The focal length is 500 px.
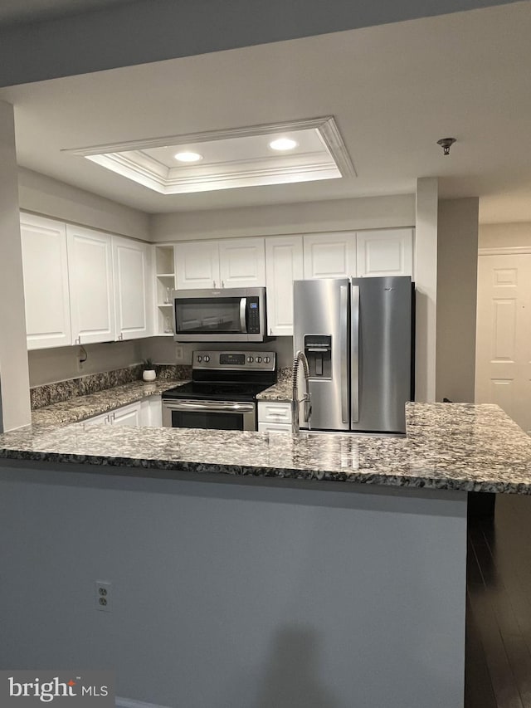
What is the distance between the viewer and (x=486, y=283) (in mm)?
5535

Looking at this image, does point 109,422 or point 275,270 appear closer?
point 109,422

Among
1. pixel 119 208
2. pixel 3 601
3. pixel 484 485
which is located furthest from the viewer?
pixel 119 208

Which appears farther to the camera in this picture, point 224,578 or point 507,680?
point 507,680

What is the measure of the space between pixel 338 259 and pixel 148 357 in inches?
80.4

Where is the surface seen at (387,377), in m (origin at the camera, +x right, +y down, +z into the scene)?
(0.81, 0.15, 3.34)

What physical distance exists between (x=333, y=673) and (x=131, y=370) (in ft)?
10.8

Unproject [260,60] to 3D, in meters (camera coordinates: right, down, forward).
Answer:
(-0.02, -0.96, 1.65)

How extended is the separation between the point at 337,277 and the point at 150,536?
2.66 meters

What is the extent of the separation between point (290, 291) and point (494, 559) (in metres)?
2.30

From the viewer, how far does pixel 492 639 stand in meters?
2.25

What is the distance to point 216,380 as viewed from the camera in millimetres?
4434

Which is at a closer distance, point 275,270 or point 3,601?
point 3,601

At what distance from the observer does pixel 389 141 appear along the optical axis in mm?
2484

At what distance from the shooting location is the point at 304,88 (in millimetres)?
1860

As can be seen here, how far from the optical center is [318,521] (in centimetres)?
158

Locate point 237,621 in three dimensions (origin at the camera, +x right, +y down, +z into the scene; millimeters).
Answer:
(-92, 888, 1671)

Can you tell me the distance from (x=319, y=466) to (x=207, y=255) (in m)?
2.98

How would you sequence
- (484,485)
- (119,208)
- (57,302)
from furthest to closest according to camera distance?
(119,208), (57,302), (484,485)

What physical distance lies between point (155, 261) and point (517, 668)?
365 cm

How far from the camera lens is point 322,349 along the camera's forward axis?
3453 millimetres

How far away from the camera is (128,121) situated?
2164 mm

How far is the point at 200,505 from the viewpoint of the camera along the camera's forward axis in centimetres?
167
